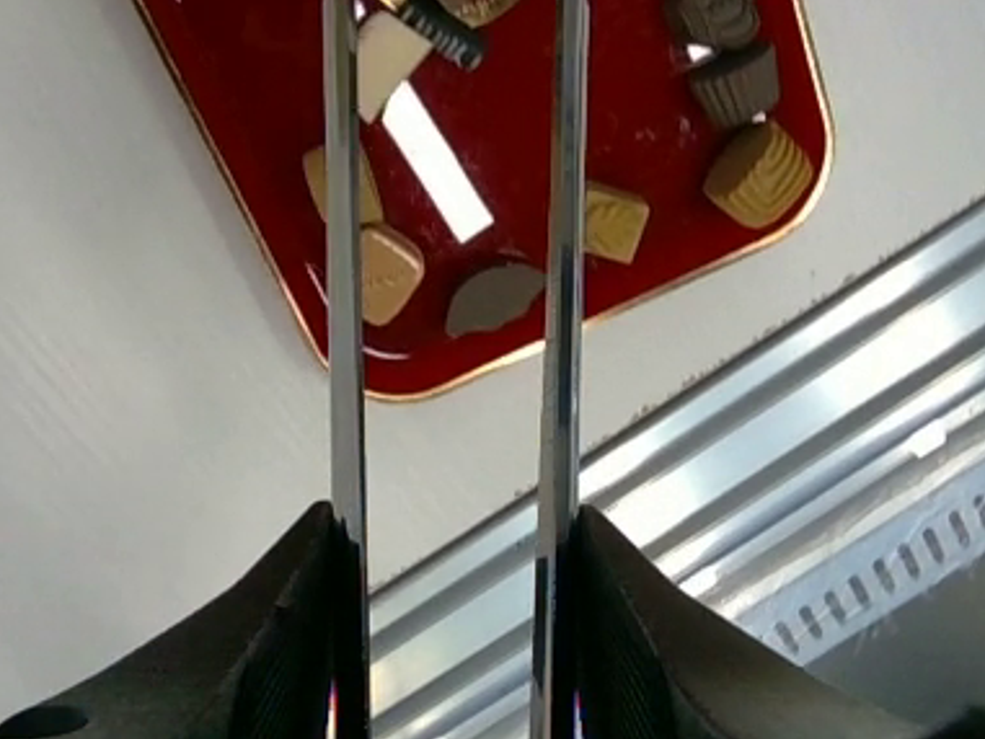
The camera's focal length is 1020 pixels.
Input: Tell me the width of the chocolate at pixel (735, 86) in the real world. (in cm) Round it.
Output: It's about 2 cm across.
